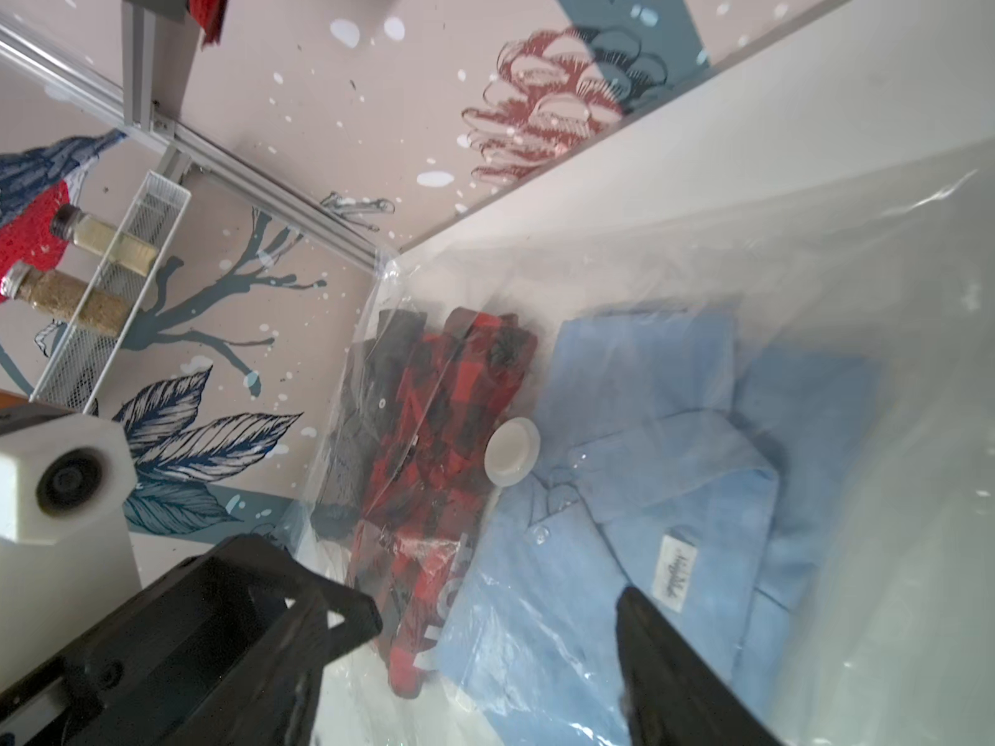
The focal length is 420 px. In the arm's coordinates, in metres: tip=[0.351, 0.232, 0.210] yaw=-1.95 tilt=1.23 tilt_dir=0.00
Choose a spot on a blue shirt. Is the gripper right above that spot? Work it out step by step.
Blue shirt: pixel (656, 501)
Where the gripper would land: (752, 650)
Error right in the image ≈ -0.020 m
Error up in the image ≈ 0.069 m
Image right, in the arm's axes = (cos(yaw), sin(yaw)) = (cos(-1.95), sin(-1.95)) = (-0.370, -0.929)
Image up, in the arm's axes = (-sin(yaw), cos(yaw)) = (0.929, -0.370)
Move = error right × image right + error up × image up = -0.020 × (-0.370, -0.929) + 0.069 × (0.929, -0.370) = (0.072, -0.007) m
Target = tip + move = (0.351, 0.232) + (0.072, -0.007) = (0.423, 0.225) m
Distance to move = √(0.072² + (-0.007)²) = 0.072 m
Lined up (within 0.02 m)? 0.072 ≥ 0.02, so no
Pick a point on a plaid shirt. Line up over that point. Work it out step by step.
Plaid shirt: pixel (469, 363)
Where the gripper would land: (752, 650)
Error right in the image ≈ -0.168 m
Error up in the image ≈ 0.231 m
Image right, in the arm's axes = (cos(yaw), sin(yaw)) = (cos(-1.95), sin(-1.95)) = (-0.370, -0.929)
Image up, in the arm's axes = (-sin(yaw), cos(yaw)) = (0.929, -0.370)
Move = error right × image right + error up × image up = -0.168 × (-0.370, -0.929) + 0.231 × (0.929, -0.370) = (0.277, 0.071) m
Target = tip + move = (0.351, 0.232) + (0.277, 0.071) = (0.628, 0.303) m
Distance to move = √(0.277² + 0.071²) = 0.286 m
Lined up to begin with (within 0.02 m)? 0.286 ≥ 0.02, so no
